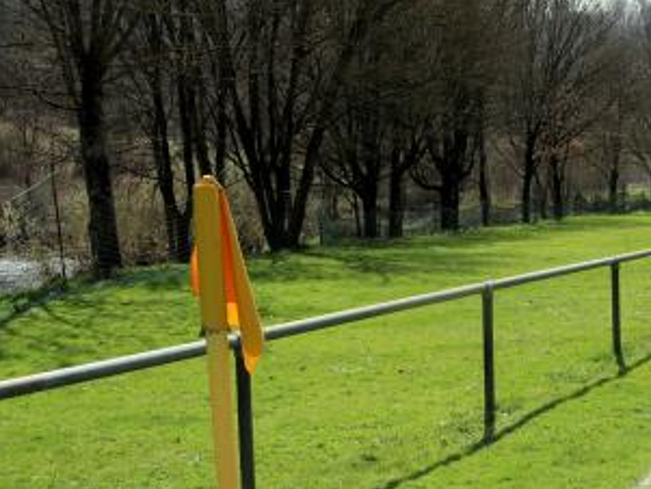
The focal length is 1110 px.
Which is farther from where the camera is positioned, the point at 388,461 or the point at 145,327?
the point at 145,327

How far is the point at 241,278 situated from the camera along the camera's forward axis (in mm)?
2971

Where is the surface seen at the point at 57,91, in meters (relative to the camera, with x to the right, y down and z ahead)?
(-6.25, -3.56, 27.00)

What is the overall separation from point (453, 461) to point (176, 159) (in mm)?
30900

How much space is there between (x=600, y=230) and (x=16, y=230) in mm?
20734

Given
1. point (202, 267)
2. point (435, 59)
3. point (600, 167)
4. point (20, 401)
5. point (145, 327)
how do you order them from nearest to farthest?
point (202, 267) < point (20, 401) < point (145, 327) < point (435, 59) < point (600, 167)

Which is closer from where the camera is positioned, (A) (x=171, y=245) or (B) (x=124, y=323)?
(B) (x=124, y=323)

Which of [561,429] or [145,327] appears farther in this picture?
[145,327]

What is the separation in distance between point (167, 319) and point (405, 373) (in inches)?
240

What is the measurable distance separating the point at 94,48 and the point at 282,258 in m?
7.07

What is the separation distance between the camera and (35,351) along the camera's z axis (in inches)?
547

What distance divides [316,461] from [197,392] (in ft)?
10.0

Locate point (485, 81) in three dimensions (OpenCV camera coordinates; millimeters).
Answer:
(6058, -6184, 41939)

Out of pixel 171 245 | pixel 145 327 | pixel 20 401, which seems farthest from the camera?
pixel 171 245

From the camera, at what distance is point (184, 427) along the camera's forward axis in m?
8.80

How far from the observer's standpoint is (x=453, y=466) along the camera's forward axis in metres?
6.87

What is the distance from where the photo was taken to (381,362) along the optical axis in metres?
11.6

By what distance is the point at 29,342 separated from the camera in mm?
14559

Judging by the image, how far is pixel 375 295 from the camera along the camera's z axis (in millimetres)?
18772

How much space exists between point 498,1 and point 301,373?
1381 inches

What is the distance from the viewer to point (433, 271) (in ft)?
75.3

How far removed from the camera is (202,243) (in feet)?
9.50

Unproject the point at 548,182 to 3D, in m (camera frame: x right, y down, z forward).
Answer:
(13.05, -3.63, 64.46)
